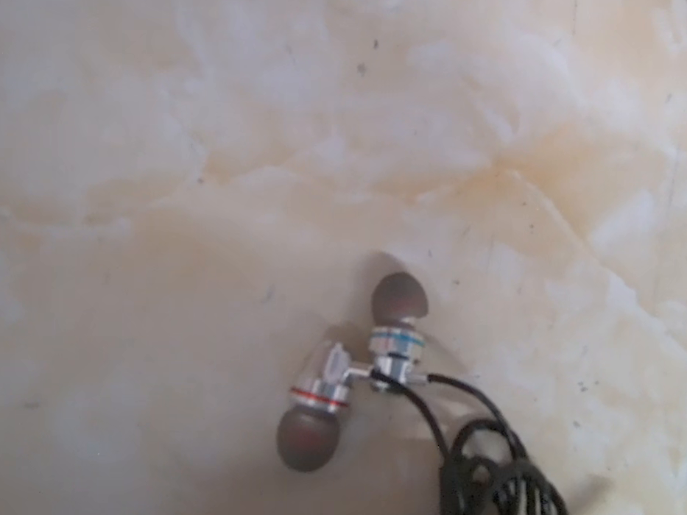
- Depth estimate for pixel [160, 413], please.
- 10.4 centimeters
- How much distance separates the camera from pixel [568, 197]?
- 12.3 centimeters
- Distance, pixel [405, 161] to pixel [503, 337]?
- 4.6 centimeters
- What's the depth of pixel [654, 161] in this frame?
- 12.8 centimeters
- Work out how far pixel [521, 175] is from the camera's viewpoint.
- 12.3 centimeters
